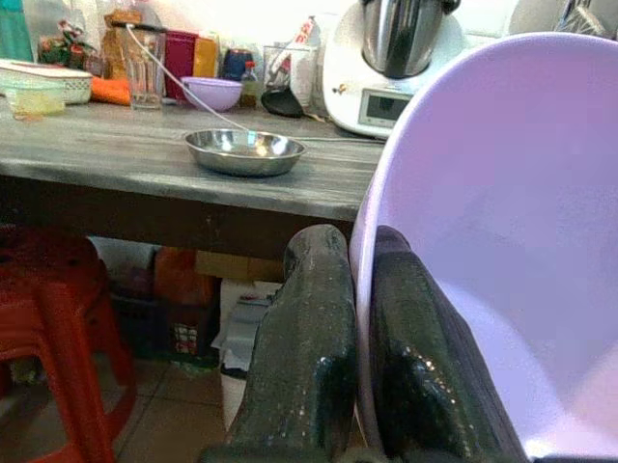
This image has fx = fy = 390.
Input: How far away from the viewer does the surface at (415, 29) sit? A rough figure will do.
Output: It's about 76 cm away.
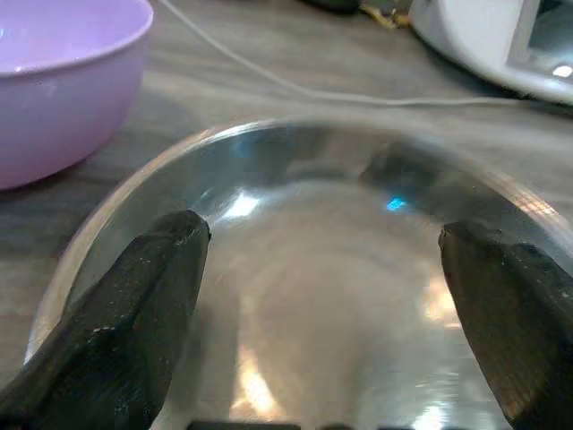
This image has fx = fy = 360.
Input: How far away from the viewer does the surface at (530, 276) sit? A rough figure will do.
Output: It's about 7 cm away.
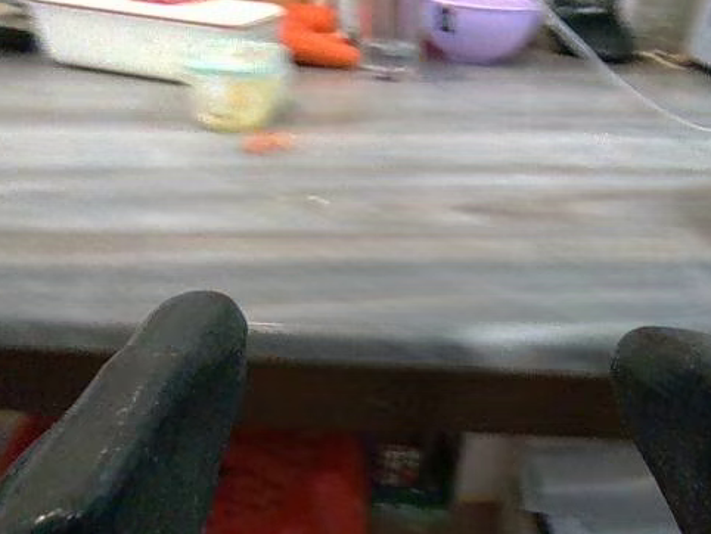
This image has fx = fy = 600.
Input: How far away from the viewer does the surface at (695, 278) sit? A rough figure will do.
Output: It's about 30 cm away.
